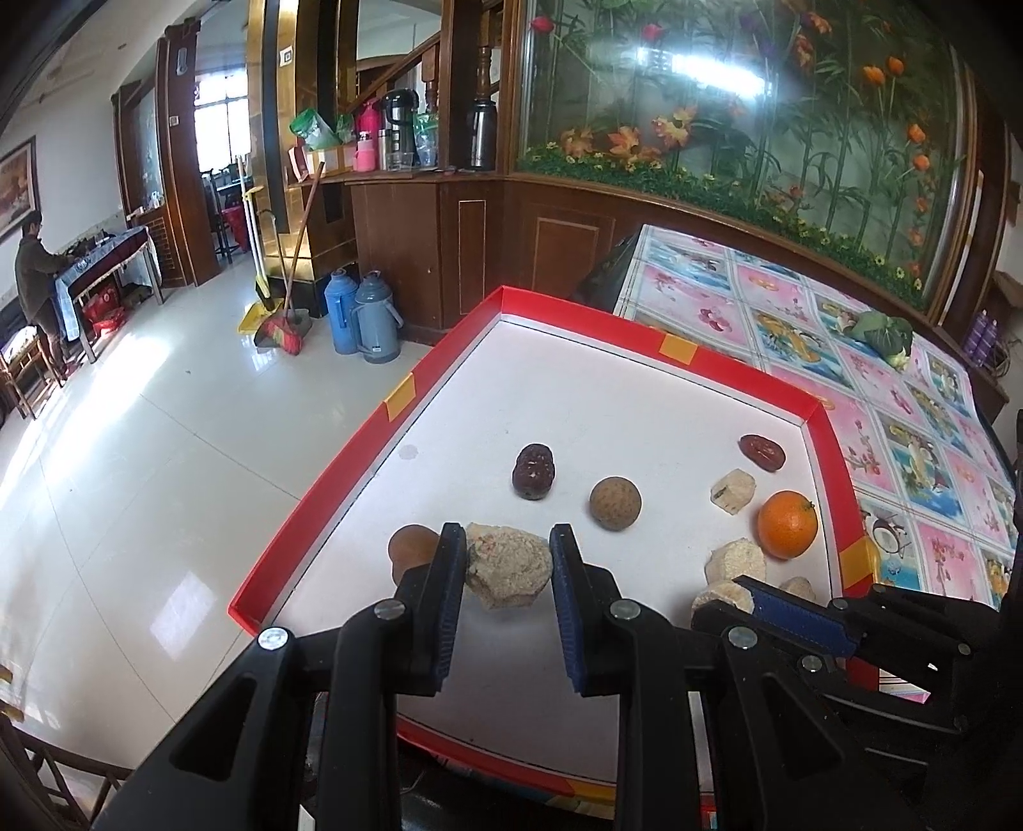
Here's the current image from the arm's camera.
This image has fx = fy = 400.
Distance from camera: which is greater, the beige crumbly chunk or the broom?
The broom.

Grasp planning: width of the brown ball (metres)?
0.023 m.

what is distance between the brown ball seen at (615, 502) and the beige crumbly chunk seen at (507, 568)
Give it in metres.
0.065 m.

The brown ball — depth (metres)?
0.158 m.

